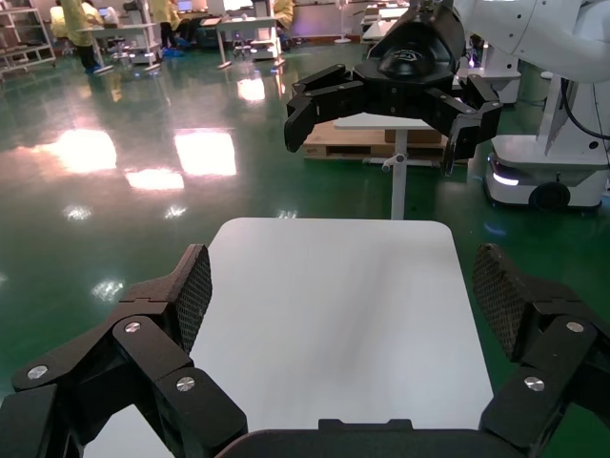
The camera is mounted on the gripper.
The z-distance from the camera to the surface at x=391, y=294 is 32 inches.
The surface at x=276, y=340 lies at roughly 28 inches from the camera.
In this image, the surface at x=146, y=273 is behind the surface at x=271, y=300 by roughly 38 inches.
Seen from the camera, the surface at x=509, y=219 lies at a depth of 71 inches.
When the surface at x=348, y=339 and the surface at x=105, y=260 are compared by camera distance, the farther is the surface at x=105, y=260.
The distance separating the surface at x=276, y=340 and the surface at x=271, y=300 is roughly 4 inches.
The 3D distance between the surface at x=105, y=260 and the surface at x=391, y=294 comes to 59 inches.
